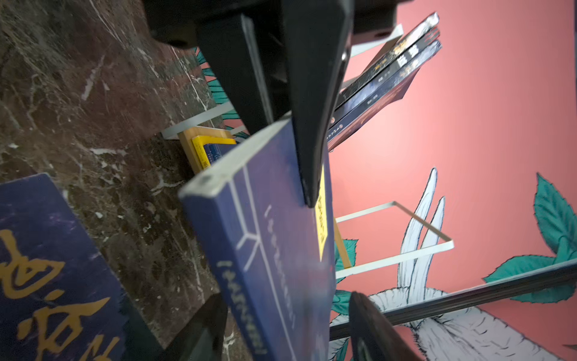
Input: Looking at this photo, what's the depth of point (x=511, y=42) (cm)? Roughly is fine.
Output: Somewhere near 53 cm.
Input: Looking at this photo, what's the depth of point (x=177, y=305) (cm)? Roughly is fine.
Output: Somewhere near 24 cm.
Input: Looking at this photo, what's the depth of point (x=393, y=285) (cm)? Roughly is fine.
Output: Somewhere near 71 cm.
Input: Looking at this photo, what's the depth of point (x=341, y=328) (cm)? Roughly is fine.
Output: Somewhere near 75 cm.
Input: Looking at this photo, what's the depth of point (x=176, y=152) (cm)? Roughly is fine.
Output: Somewhere near 33 cm.
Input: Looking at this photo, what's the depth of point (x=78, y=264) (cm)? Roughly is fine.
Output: Somewhere near 14 cm.
